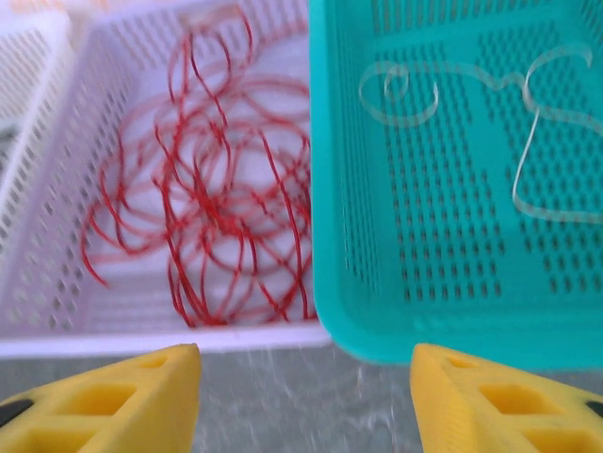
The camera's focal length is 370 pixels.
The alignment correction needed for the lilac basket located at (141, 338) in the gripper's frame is 9.9 cm to the left and 8.6 cm down.
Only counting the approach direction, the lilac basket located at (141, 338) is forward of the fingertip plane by 10.0 cm.
